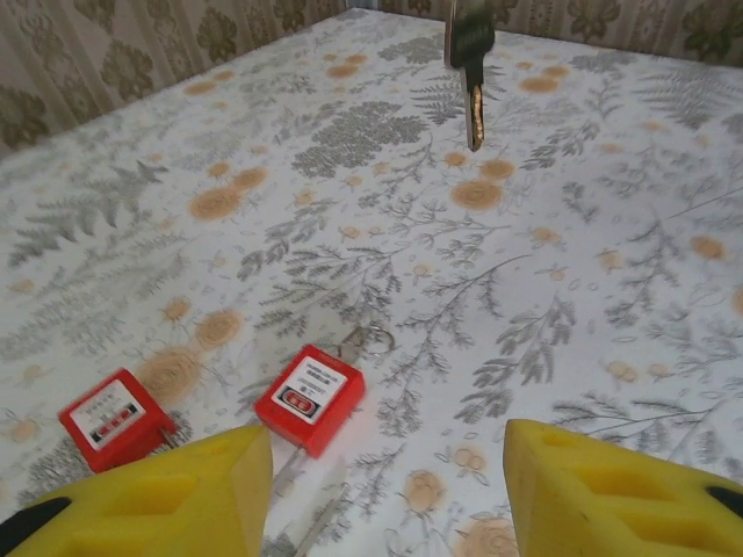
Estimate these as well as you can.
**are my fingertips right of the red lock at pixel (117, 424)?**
yep

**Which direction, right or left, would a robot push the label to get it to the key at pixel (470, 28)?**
right

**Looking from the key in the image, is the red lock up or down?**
down

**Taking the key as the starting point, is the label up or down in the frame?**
down

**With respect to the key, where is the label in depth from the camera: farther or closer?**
farther

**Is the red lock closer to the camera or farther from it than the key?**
farther

